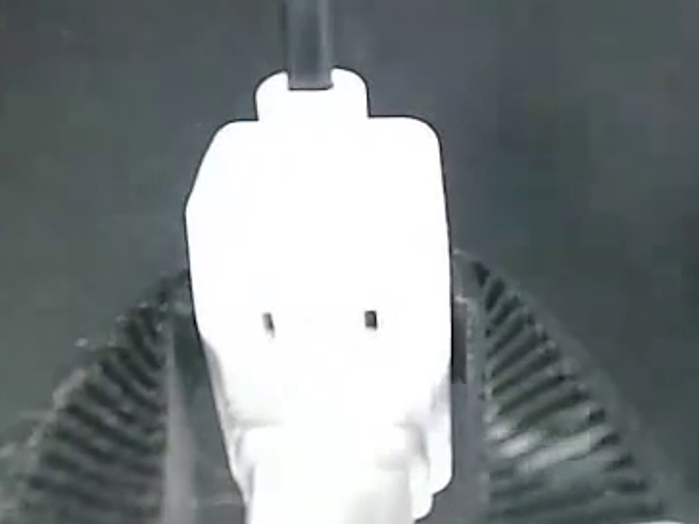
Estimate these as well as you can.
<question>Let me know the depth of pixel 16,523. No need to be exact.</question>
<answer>9 cm</answer>
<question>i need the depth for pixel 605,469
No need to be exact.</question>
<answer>9 cm</answer>
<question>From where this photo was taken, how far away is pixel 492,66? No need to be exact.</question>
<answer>16 cm</answer>
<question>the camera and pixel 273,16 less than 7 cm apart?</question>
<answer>no</answer>
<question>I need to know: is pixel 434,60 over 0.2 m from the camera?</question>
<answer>no</answer>
